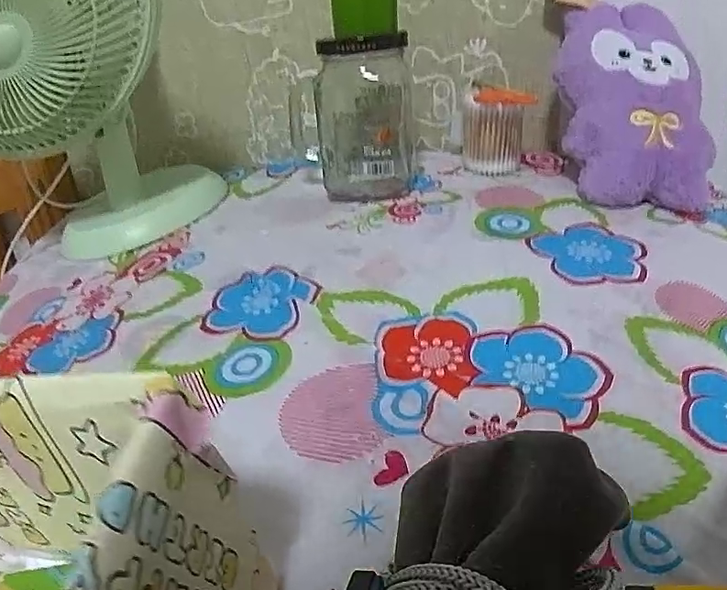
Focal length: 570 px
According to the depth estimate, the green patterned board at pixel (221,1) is 52.1 cm from the camera.
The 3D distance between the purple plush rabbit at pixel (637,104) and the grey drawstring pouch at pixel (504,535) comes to 42.7 cm.
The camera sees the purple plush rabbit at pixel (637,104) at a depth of 41.1 cm.
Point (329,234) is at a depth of 42.3 cm.
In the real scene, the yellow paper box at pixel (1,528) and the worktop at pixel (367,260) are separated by 27.3 cm, point to point.
